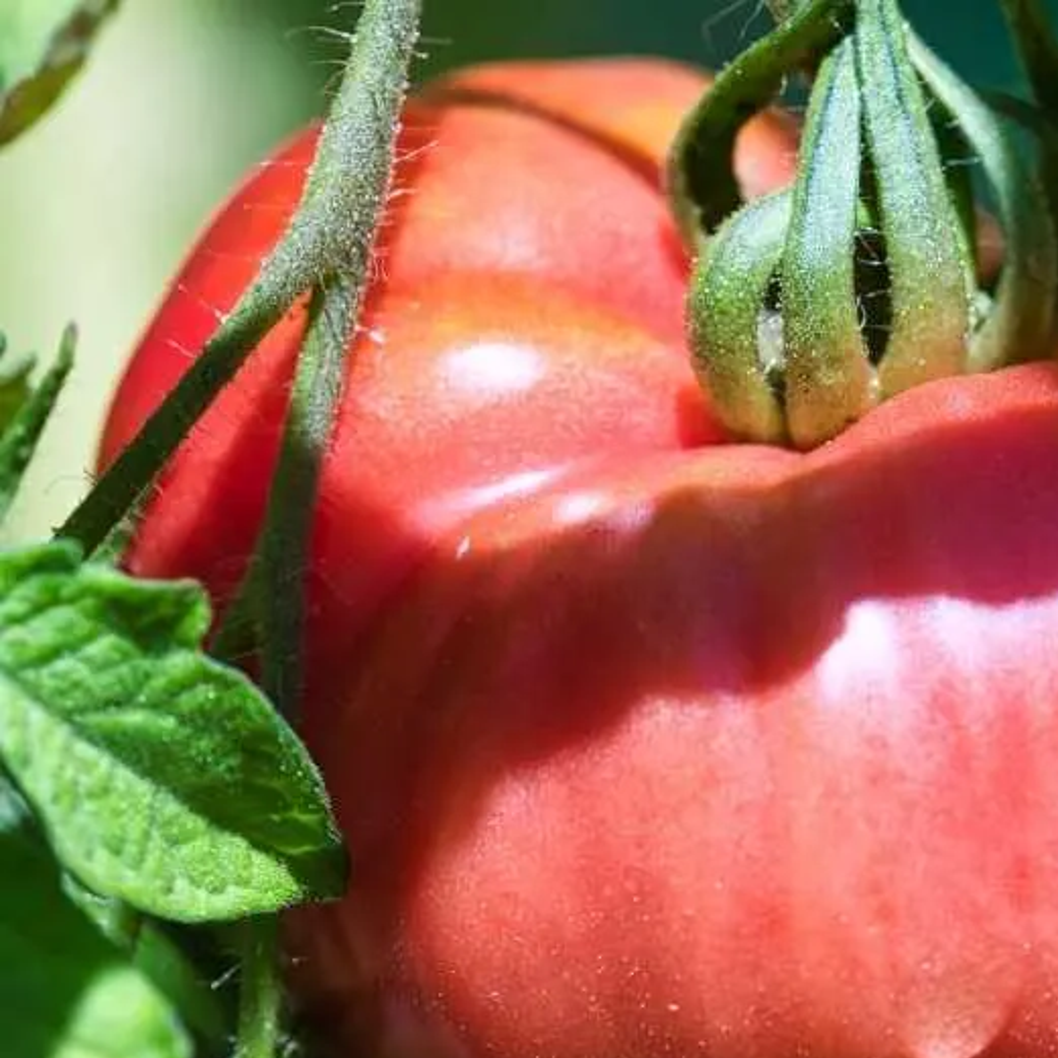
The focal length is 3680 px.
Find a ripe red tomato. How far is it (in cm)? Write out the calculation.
Pixel: (449, 323)
Edge pixels: (139, 573), (766, 122)
Apparent span = √((766 - 139)² + (573 - 122)²) = 772 px
True span ≈ 6.2 cm
Depth = focal length · true span / apparent span = 3680 · 6.2 / 772 = 29.6 cm
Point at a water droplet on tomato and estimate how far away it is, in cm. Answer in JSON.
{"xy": [953, 1014], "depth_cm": 25.9}
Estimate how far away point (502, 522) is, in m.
0.279
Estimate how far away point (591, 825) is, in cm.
26.2
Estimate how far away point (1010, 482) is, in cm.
26.6
